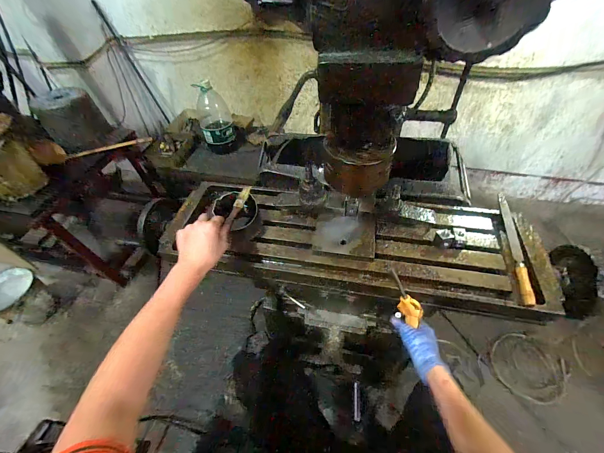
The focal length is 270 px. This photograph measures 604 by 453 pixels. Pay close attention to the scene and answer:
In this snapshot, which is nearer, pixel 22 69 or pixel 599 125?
pixel 599 125

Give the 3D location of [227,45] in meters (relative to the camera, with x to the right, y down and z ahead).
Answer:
(-0.442, -1.070, 1.567)

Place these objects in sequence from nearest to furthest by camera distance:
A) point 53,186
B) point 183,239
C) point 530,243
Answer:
point 183,239 → point 530,243 → point 53,186

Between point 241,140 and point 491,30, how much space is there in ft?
4.779

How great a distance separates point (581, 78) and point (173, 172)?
2.082m

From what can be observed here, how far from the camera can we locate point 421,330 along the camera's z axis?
52.9 cm

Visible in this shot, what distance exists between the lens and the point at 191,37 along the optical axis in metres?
1.573

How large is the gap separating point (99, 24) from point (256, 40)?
0.940 m

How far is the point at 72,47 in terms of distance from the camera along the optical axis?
156.7 centimetres

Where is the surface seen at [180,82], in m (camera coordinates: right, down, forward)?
(-0.797, -0.946, 1.736)

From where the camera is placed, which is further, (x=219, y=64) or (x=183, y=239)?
(x=219, y=64)

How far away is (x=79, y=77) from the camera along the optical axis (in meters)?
1.584

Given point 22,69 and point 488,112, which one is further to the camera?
point 22,69

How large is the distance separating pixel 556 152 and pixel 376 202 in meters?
1.650

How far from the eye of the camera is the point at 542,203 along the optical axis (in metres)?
1.723

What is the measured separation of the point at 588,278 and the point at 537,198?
5.143ft

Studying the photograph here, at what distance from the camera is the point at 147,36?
1582mm

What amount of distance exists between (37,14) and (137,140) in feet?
2.704

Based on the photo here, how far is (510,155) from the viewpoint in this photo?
162.0 cm

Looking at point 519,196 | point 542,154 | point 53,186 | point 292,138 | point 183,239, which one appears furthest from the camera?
point 519,196

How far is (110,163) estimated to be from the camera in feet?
4.368

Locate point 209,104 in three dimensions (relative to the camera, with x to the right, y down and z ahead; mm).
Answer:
(-492, -649, 1406)

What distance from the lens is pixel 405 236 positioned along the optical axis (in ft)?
1.920
